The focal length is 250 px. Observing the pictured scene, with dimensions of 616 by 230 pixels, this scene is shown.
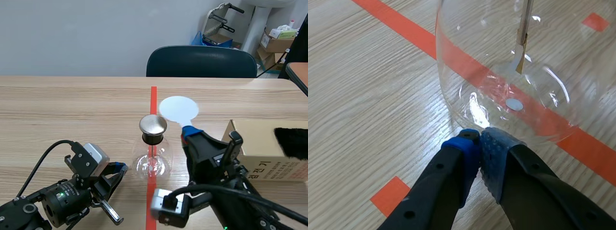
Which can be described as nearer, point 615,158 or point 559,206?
point 559,206

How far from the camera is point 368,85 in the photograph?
0.196 m

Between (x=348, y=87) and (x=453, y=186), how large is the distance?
0.146 m

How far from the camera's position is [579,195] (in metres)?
0.072

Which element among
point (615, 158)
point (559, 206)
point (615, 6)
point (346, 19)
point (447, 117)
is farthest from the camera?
point (346, 19)

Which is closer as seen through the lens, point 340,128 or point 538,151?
point 538,151

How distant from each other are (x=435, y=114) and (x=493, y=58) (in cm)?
6.7

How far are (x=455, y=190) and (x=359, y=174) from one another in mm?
84

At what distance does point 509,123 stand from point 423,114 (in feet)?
0.195

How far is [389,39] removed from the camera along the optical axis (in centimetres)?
22.8

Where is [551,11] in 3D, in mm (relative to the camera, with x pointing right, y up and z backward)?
(82, 95, -233)

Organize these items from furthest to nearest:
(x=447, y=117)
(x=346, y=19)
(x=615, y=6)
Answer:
(x=346, y=19) > (x=615, y=6) > (x=447, y=117)

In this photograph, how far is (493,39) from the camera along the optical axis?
0.213m

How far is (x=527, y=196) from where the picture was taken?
0.086 metres

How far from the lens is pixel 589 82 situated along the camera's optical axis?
0.179 m

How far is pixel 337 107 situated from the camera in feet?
0.607

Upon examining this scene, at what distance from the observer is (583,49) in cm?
20.0

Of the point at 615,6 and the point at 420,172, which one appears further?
the point at 615,6

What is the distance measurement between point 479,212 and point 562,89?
10.3 cm

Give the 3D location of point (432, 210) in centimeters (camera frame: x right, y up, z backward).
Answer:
(-0.8, -2.6, -6.7)

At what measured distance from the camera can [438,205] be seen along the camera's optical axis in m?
0.072

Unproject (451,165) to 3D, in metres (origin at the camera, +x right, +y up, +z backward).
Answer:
(-0.004, -0.018, -0.090)

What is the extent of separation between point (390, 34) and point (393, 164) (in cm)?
13.5
